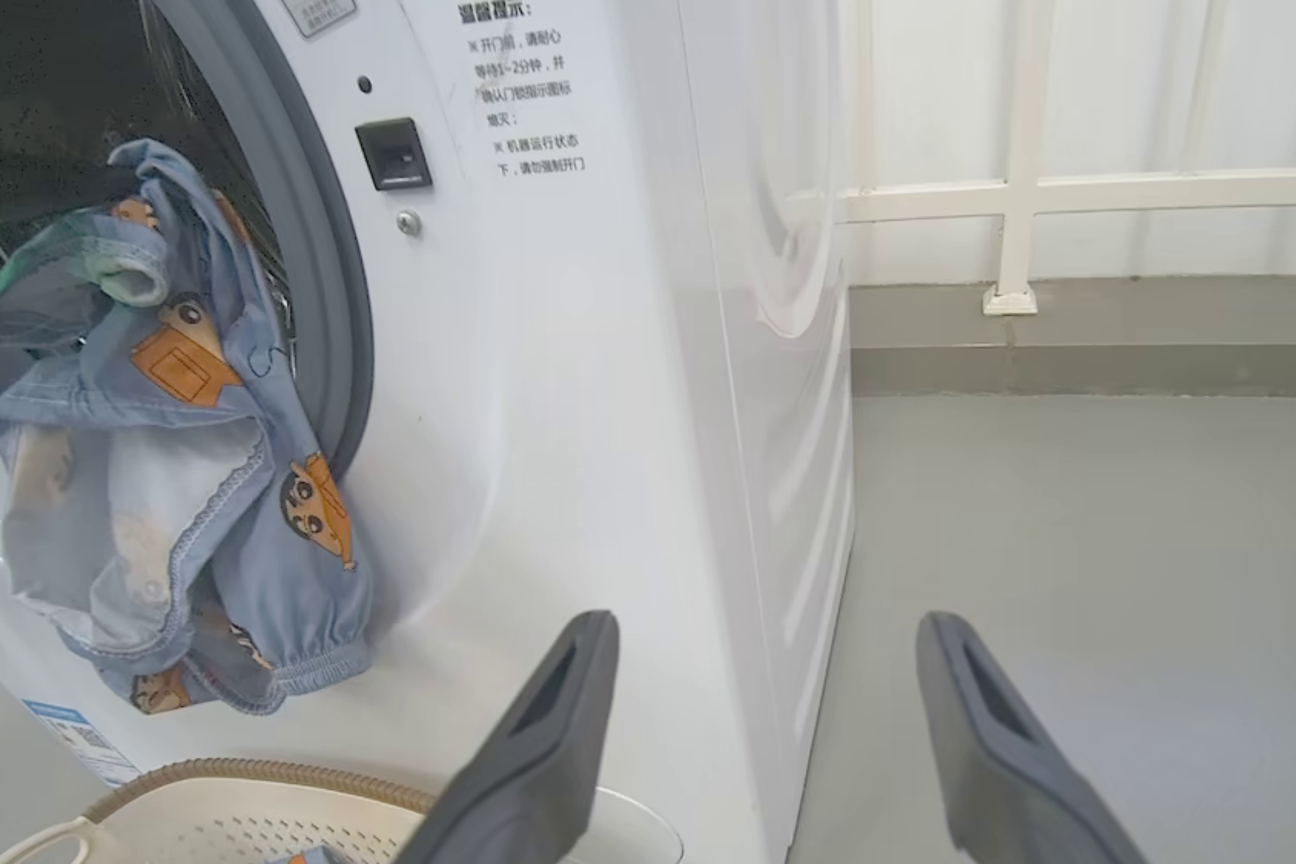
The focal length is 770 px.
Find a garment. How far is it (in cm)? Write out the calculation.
Position in the image: (175, 467)
Endpoints: (49, 224), (259, 713)
Size in the image = √((259 − 49)² + (713 − 224)²) = 532 px
Actual size ≈ 22.8 cm
Depth = focal length × actual size / size in the image = 770 × 22.8 / 532 = 33.0 cm
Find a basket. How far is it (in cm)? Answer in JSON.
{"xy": [220, 804], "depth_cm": 48.0}
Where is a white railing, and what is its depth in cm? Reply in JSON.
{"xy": [1221, 191], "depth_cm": 90.0}
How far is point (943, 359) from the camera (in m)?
1.031
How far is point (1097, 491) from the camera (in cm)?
81.9
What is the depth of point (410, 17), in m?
0.206
